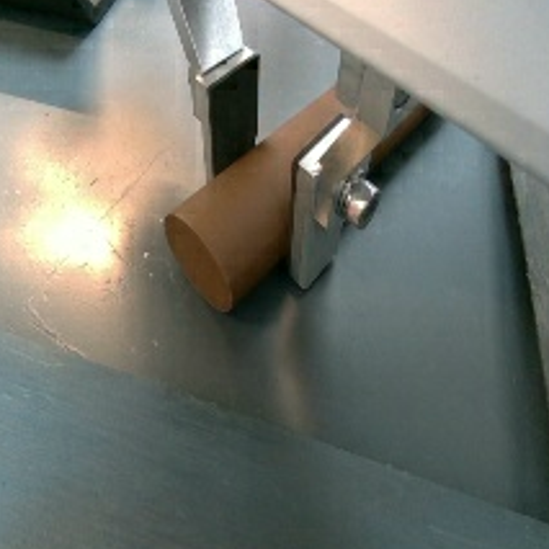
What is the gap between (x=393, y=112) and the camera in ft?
0.36

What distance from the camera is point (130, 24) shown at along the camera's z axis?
0.22 metres

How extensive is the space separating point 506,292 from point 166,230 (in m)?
0.12

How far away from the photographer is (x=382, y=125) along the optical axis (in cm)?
11.3

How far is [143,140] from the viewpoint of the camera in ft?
0.57

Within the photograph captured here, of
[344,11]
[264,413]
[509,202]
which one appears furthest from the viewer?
[509,202]

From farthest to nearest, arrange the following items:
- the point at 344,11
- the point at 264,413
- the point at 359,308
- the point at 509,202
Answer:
the point at 509,202
the point at 359,308
the point at 264,413
the point at 344,11

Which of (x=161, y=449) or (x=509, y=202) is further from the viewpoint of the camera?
(x=509, y=202)

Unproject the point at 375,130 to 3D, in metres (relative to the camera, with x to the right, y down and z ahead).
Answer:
(0.028, -0.030, 0.116)

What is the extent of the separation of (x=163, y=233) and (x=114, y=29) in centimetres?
11.6

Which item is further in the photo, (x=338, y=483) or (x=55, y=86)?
(x=55, y=86)

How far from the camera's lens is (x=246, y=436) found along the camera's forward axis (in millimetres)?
97

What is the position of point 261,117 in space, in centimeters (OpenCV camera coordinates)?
(-0.6, -5.4, 18.7)

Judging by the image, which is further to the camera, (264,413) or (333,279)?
(333,279)

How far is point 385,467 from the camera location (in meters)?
0.10

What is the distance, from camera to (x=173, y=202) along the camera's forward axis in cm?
15.7

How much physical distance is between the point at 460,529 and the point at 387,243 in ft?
0.28

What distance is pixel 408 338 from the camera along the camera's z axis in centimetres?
13.7

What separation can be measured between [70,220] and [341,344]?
106 millimetres

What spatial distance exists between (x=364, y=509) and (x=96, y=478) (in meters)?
0.06

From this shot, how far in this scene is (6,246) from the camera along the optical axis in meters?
0.14

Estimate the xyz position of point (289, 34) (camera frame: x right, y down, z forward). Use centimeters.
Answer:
(0.8, -9.8, 22.3)
